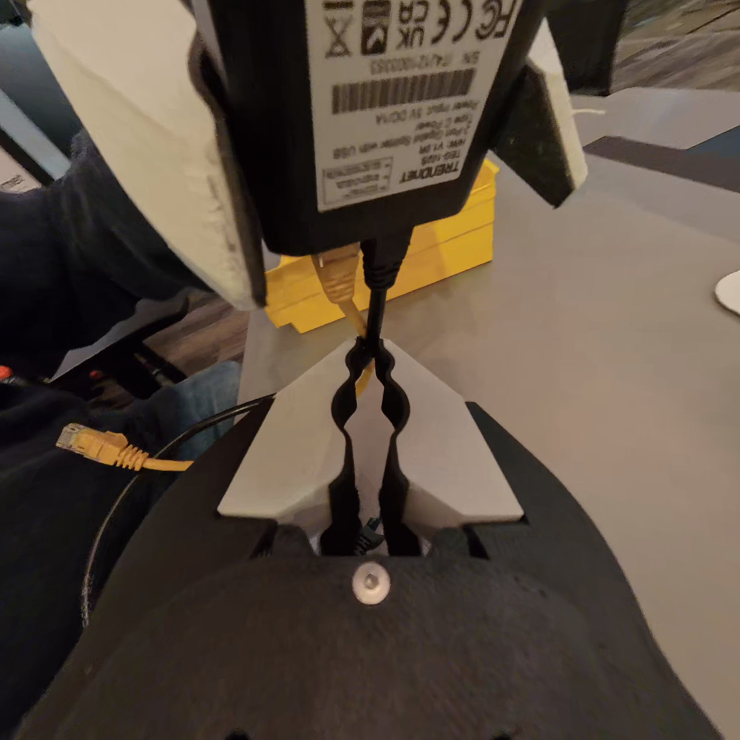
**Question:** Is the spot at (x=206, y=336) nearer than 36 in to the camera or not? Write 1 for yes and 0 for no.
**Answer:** 0

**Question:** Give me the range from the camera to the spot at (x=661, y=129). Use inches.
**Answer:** 16.9 in

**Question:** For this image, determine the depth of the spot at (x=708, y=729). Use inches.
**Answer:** 1.6 in

